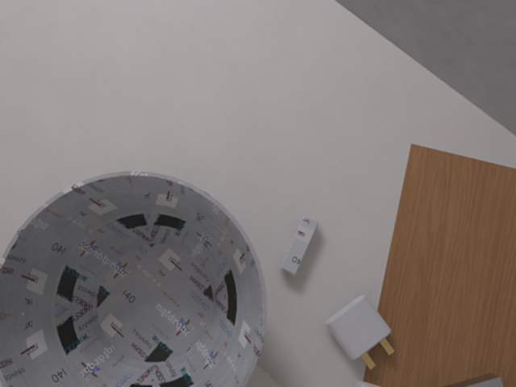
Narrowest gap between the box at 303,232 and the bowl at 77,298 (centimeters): 4.9
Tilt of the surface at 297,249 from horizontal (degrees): 0
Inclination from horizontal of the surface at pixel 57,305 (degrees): 60
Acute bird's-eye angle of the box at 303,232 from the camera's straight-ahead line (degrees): 25
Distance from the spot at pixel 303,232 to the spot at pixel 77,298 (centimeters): 21.8
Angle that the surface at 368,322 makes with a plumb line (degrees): 90
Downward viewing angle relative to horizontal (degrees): 80
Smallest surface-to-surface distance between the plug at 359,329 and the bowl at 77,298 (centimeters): 8.4
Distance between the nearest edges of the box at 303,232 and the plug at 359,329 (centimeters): 5.2
